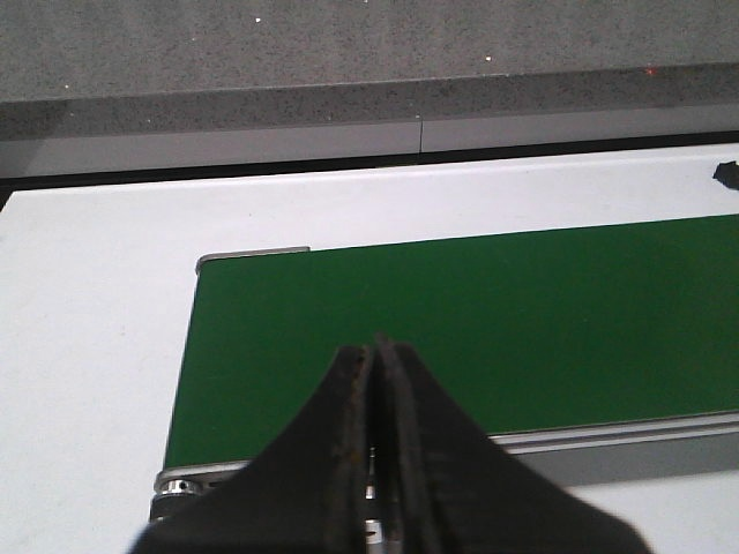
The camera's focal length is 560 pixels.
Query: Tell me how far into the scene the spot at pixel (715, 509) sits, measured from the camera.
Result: Somewhere near 33cm.
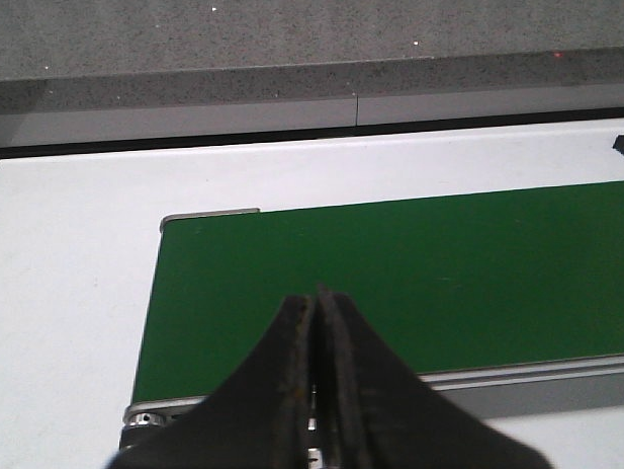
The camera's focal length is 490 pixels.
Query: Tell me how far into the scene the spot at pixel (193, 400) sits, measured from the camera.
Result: Somewhere near 29cm.
